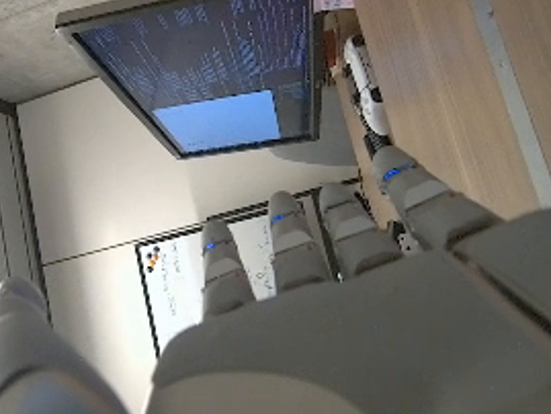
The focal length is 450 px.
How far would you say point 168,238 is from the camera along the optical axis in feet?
6.66

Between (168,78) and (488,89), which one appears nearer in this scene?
(488,89)

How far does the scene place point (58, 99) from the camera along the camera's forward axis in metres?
2.37

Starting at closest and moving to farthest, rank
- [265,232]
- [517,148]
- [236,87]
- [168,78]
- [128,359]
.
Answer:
[517,148] < [168,78] < [236,87] < [265,232] < [128,359]

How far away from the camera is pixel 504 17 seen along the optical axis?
25.1 cm

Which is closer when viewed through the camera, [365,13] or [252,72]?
[365,13]

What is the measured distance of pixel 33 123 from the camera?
2365 mm

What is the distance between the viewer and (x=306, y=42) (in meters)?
0.73

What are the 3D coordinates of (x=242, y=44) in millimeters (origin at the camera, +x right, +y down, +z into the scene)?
(-55, -235, 697)

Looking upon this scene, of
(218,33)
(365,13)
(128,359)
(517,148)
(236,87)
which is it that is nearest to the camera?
(517,148)

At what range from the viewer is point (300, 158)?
6.734 feet

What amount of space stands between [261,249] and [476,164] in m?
1.66

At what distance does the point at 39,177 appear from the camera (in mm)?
2332

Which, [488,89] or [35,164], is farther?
[35,164]

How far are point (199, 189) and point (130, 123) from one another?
0.52m

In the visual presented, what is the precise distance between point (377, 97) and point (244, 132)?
0.41 meters

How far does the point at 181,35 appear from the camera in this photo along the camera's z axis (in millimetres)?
647

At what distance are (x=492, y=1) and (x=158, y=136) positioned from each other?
847mm

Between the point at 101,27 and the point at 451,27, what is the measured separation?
1.538ft

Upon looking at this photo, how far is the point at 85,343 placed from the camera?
2237mm

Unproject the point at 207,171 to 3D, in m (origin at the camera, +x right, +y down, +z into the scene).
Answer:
(-0.358, -0.171, 2.291)

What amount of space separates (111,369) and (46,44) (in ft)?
4.88

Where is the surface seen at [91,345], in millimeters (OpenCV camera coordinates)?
(-950, 651, 2235)
